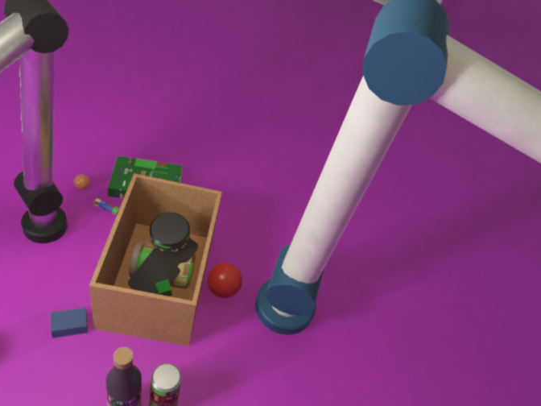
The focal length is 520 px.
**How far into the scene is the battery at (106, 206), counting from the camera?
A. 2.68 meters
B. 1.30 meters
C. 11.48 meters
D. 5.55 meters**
B.

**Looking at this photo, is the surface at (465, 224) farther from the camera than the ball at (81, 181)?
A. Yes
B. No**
A.

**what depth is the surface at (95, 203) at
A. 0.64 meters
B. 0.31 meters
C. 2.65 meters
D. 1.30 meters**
D.

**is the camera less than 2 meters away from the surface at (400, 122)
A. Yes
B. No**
A.

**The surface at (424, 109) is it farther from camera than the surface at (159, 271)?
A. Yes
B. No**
A.

